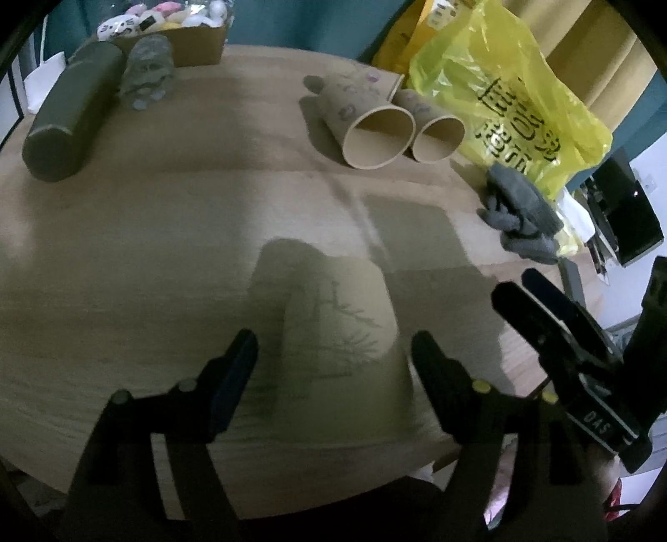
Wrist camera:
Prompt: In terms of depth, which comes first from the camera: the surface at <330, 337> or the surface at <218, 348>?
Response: surface at <330, 337>

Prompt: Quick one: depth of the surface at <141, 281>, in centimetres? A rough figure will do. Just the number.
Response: 13

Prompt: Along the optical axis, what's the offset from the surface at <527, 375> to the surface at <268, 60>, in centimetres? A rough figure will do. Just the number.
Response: 9

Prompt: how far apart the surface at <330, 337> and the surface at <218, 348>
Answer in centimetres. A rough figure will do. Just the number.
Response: 7

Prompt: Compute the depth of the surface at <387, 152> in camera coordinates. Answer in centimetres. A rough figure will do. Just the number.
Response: 23

